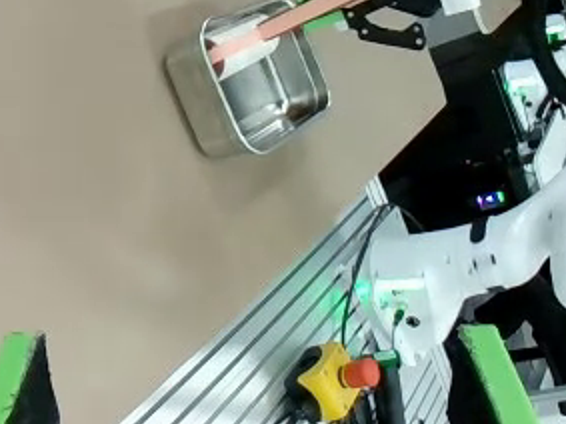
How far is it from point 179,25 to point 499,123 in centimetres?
165.3

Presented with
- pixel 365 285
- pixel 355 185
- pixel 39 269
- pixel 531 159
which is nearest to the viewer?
pixel 39 269

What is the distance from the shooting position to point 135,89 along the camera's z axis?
1.943ft

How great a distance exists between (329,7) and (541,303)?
2.142 m

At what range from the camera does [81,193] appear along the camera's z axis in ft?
1.714

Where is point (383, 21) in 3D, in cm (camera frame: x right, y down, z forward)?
(15.1, -28.1, 104.6)

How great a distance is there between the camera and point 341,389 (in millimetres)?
912

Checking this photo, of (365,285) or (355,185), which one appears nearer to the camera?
(355,185)

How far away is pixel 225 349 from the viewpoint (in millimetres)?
848

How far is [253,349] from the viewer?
889mm

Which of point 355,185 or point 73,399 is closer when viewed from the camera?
point 73,399

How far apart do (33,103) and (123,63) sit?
4.29 inches

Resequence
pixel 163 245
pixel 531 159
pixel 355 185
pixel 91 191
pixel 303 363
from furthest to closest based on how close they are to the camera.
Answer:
pixel 531 159, pixel 303 363, pixel 355 185, pixel 163 245, pixel 91 191

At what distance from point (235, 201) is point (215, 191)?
27mm

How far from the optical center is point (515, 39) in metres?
2.230

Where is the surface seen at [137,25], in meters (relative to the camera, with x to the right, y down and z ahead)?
(-0.127, -0.162, 0.608)

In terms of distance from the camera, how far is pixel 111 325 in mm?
521

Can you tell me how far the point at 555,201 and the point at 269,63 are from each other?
0.491 m

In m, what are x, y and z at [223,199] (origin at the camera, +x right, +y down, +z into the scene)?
(-0.054, -0.011, 0.657)

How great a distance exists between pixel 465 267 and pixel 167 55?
61.5 centimetres

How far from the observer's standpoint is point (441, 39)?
2.127 m

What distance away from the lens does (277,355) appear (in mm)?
924

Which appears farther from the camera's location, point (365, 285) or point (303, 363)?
point (365, 285)
